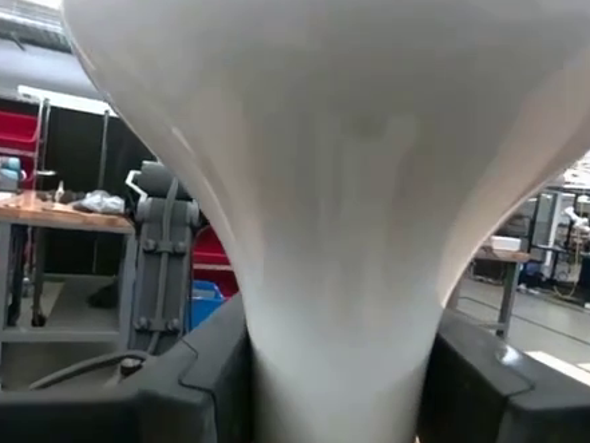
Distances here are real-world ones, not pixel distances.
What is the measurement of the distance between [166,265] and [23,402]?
32.9 cm

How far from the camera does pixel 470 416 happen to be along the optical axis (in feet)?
0.22

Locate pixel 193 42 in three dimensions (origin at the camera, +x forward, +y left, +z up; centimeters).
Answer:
(5.4, 1.3, 2.3)

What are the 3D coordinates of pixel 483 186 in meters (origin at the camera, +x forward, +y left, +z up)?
(0.062, -0.027, 0.005)

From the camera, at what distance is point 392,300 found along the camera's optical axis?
6.8 centimetres

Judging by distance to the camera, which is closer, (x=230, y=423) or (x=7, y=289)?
(x=230, y=423)

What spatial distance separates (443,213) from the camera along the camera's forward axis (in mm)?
63

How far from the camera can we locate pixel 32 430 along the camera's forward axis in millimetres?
34

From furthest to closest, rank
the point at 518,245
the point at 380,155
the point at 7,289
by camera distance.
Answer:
the point at 518,245 > the point at 7,289 > the point at 380,155

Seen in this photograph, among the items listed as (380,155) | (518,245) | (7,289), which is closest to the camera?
(380,155)

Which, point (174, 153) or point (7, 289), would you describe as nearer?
point (174, 153)

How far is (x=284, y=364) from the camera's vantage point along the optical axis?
0.07 meters

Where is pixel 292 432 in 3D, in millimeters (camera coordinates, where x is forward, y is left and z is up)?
(77, 1, -38)

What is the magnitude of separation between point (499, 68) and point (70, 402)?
0.06 metres

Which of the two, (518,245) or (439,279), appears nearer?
(439,279)

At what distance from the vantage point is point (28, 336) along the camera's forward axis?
1964mm

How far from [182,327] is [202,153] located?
0.30m

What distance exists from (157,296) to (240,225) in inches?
11.76

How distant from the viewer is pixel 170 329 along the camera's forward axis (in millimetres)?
338

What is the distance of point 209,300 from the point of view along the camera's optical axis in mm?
2384

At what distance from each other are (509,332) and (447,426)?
4.07m

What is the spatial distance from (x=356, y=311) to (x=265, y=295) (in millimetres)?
15

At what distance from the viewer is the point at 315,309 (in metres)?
0.07
